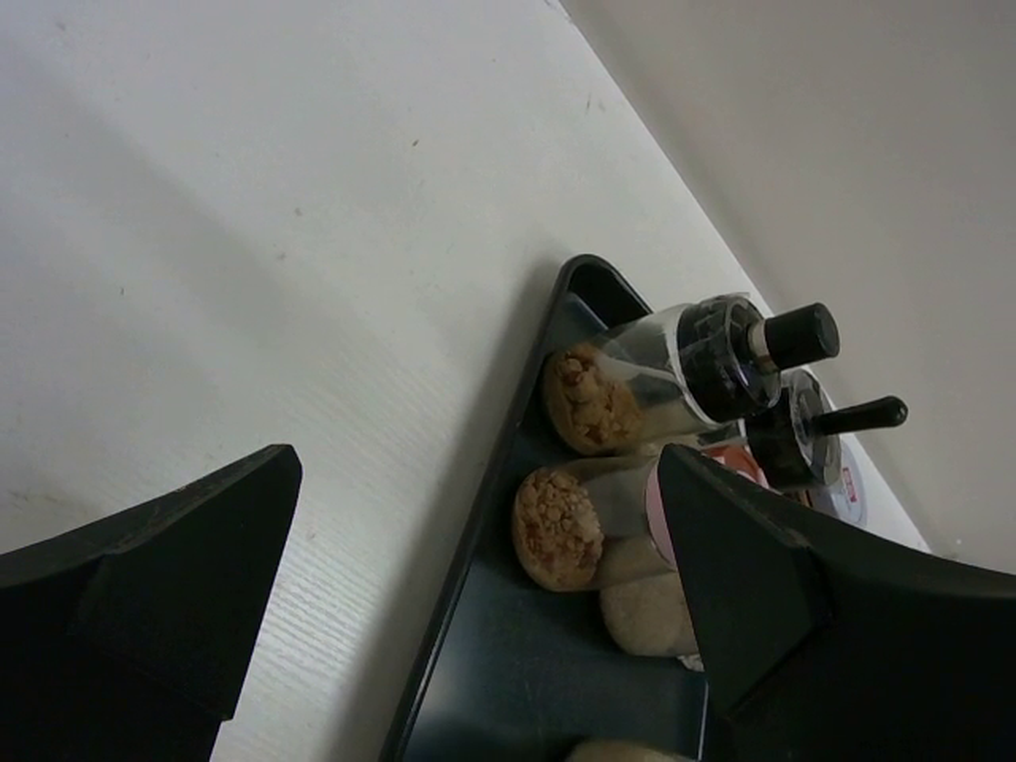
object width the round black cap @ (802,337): 3.0 cm
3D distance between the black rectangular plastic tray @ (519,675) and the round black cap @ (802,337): 19.3 cm
